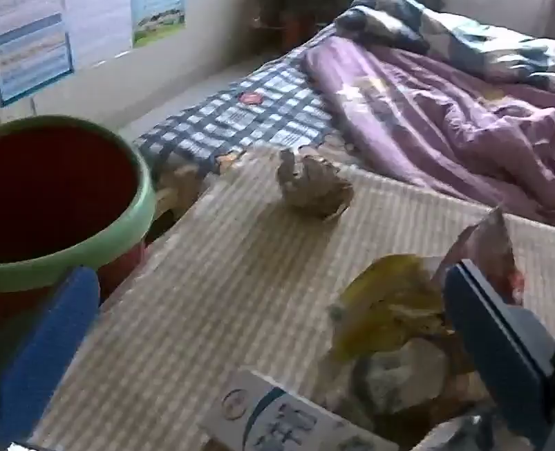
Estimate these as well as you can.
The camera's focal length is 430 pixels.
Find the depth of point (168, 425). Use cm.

about 26.3 centimetres

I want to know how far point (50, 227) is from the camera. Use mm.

about 445 millimetres

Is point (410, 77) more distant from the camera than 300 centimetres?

no

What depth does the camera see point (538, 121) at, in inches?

about 36.0 inches

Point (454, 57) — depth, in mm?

about 1447 millimetres

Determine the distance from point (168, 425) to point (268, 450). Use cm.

about 7.9 centimetres

